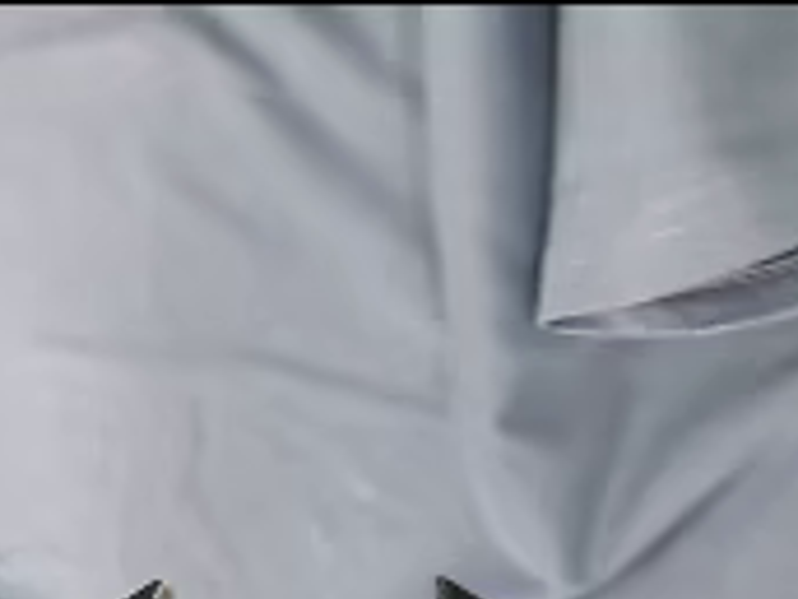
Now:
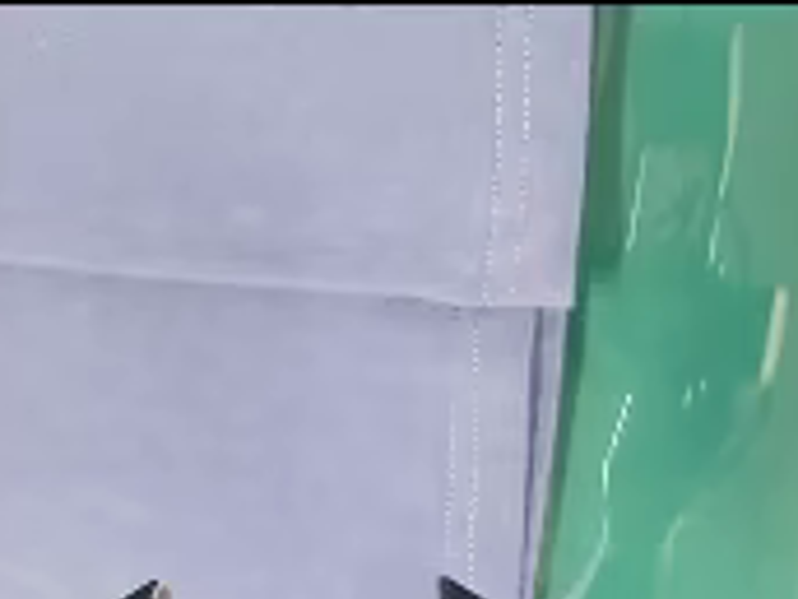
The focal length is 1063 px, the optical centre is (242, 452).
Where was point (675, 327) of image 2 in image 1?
out of view
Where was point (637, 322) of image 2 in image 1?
out of view
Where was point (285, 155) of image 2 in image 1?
out of view
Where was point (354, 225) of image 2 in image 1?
out of view
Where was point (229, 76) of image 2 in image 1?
out of view
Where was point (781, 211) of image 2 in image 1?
out of view
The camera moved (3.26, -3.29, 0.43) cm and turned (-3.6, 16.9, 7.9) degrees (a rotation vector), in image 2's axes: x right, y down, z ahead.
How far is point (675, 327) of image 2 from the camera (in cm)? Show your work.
Match in image 1: out of view, so can't triangulate
Depth by eye ≈ 27.7 cm
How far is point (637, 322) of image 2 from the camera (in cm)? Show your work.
Match in image 1: out of view, so can't triangulate
Depth by eye ≈ 27.9 cm
